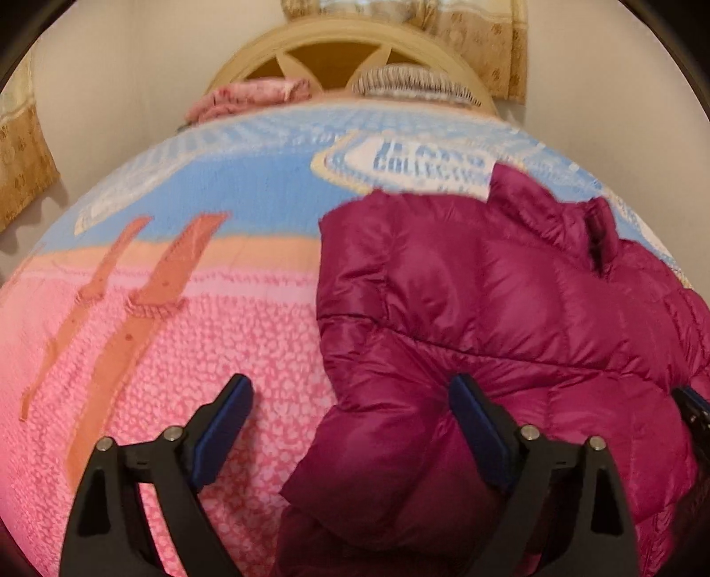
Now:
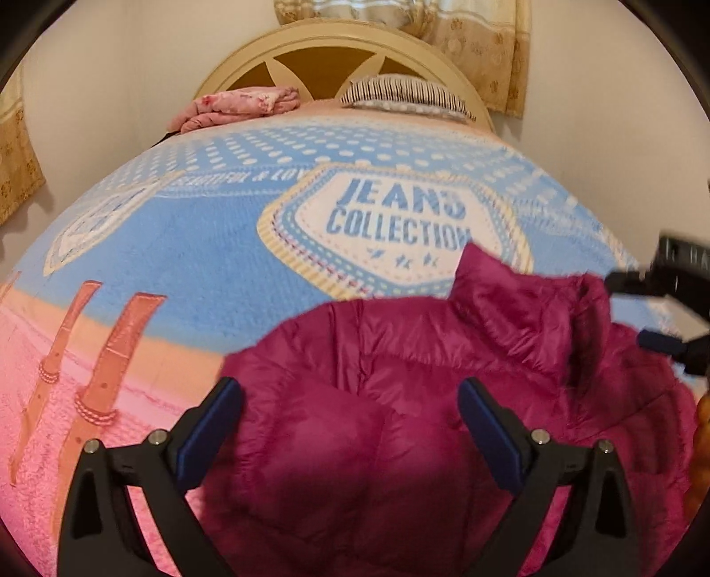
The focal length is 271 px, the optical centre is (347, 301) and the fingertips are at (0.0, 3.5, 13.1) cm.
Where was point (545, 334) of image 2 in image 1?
[567, 227]
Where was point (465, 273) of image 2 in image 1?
[498, 180]
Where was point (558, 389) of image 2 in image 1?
[586, 268]
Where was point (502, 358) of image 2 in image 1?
[538, 237]
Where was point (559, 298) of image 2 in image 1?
[573, 207]
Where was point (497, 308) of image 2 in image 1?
[527, 202]
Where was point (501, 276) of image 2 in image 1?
[527, 183]
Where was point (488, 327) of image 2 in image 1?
[522, 215]
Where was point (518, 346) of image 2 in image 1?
[548, 231]
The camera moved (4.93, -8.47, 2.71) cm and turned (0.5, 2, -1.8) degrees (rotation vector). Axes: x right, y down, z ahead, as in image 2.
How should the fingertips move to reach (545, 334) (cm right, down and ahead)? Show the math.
Same point in image 1: (567, 227)
Lens distortion: too large to triangulate
Depth ≈ 15.6 cm
Right of the camera ≈ 14.3 cm
Down from the camera ≈ 2.4 cm
From the fingertips = (right, down, depth) - fingertips = (14.3, 2.4, 15.6) - (0.0, 3.5, 13.1) = (14.3, -1.1, 2.5) cm
If I closed now, would that point be between the fingertips? no
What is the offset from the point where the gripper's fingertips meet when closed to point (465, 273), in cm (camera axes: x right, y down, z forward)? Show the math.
Same point in image 1: (498, 180)
Lens distortion: too large to triangulate
Depth ≈ 18.4 cm
Right of the camera ≈ 8.6 cm
Down from the camera ≈ -2.1 cm
From the fingertips = (right, down, depth) - fingertips = (8.6, -2.1, 18.4) - (0.0, 3.5, 13.1) = (8.6, -5.6, 5.3) cm
If I closed now, would that point be between the fingertips? no
